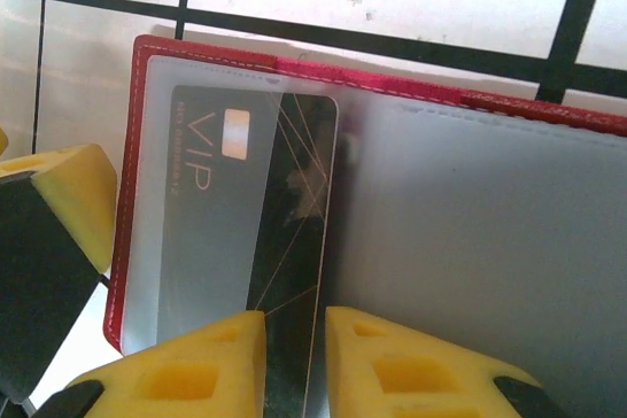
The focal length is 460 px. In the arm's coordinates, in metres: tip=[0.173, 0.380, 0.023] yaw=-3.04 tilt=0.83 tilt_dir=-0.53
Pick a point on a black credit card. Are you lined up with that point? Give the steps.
Black credit card: pixel (304, 207)
Where the gripper would land if it went straight down: (307, 327)
Error right in the image ≈ 0.001 m
Error up in the image ≈ 0.025 m
Image right, in the arm's axes = (cos(yaw), sin(yaw)) = (cos(-3.04), sin(-3.04)) = (-0.995, -0.101)
Image up, in the arm's axes = (-sin(yaw), cos(yaw)) = (0.101, -0.995)
Move = error right × image right + error up × image up = 0.001 × (-0.995, -0.101) + 0.025 × (0.101, -0.995) = (0.002, -0.025) m
Goal = tip + move = (0.173, 0.380) + (0.002, -0.025) = (0.175, 0.355) m
Distance to move = √(0.002² + (-0.025)²) = 0.025 m
Lined up (within 0.02 m)? 0.025 ≥ 0.02, so no
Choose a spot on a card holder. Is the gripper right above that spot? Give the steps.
Card holder: pixel (494, 218)
Where the gripper would land if it went straight down: (307, 327)
Error right in the image ≈ 0.038 m
Error up in the image ≈ 0.025 m
Image right, in the arm's axes = (cos(yaw), sin(yaw)) = (cos(-3.04), sin(-3.04)) = (-0.995, -0.101)
Image up, in the arm's axes = (-sin(yaw), cos(yaw)) = (0.101, -0.995)
Move = error right × image right + error up × image up = 0.038 × (-0.995, -0.101) + 0.025 × (0.101, -0.995) = (-0.035, -0.029) m
Goal = tip + move = (0.173, 0.380) + (-0.035, -0.029) = (0.138, 0.351) m
Distance to move = √((-0.035)² + (-0.029)²) = 0.045 m
Lined up (within 0.02 m)? 0.045 ≥ 0.02, so no
